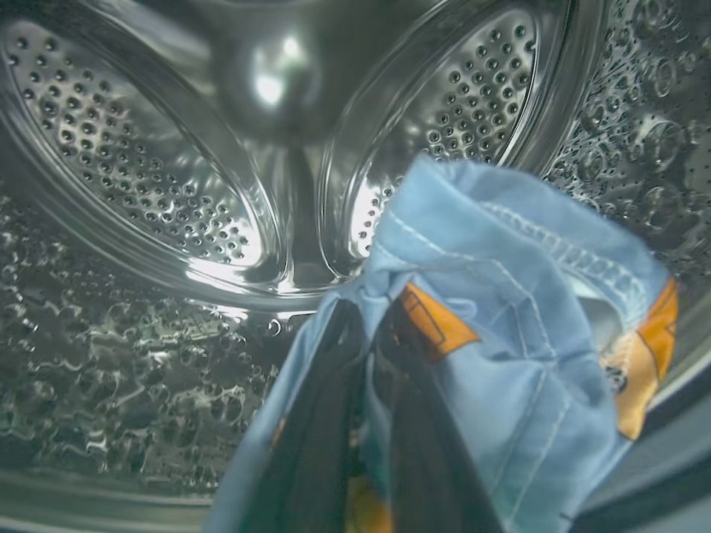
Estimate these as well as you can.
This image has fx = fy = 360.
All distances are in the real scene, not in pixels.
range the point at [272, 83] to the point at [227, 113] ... 0.050 metres.
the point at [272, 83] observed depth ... 0.284 metres.
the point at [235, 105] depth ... 0.298 metres.
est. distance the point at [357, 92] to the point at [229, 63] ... 0.101 metres.
